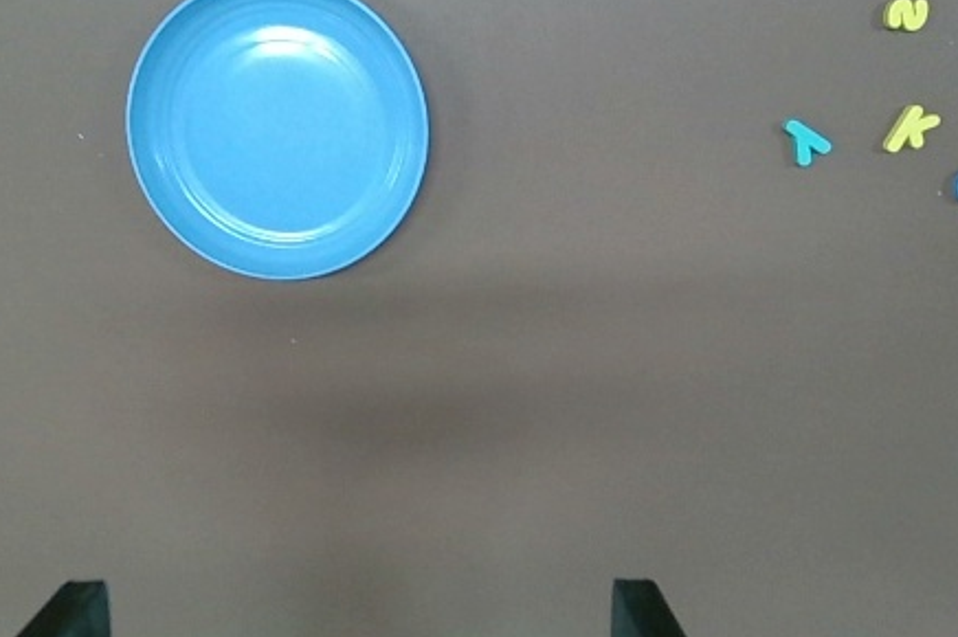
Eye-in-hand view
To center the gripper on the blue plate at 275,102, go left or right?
left
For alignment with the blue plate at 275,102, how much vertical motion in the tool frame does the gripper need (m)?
0.143 up
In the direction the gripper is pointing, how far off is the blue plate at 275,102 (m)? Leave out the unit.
0.412
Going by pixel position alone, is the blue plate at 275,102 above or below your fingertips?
above
